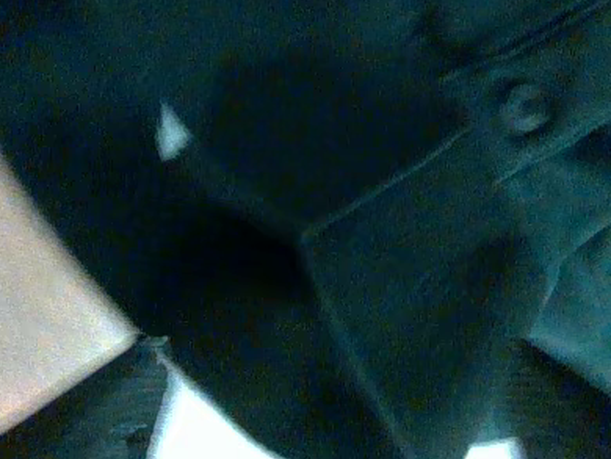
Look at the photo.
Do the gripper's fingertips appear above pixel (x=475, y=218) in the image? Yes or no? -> No.
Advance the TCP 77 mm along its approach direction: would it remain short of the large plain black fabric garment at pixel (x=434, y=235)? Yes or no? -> No.
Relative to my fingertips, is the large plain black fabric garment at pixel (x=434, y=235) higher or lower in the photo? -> Higher.
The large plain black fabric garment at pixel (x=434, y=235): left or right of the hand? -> right
